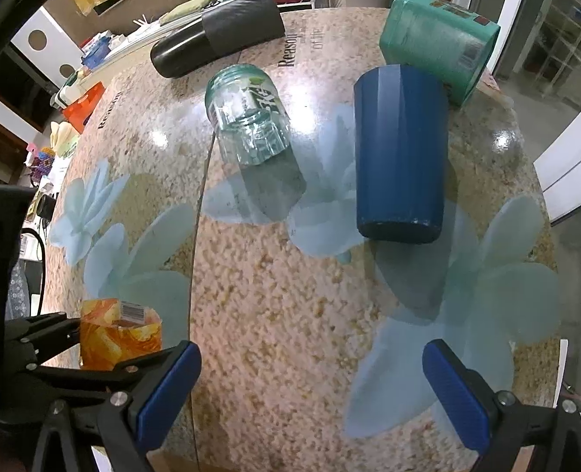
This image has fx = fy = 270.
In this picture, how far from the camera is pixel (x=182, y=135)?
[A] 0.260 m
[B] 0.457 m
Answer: [A]
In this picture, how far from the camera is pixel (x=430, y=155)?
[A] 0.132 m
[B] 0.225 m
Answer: [A]
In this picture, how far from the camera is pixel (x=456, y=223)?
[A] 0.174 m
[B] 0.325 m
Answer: [A]
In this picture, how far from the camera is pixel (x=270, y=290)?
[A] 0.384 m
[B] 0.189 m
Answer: [B]
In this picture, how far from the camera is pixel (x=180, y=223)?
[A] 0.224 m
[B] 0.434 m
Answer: [A]
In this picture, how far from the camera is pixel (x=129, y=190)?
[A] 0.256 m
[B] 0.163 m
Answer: [A]
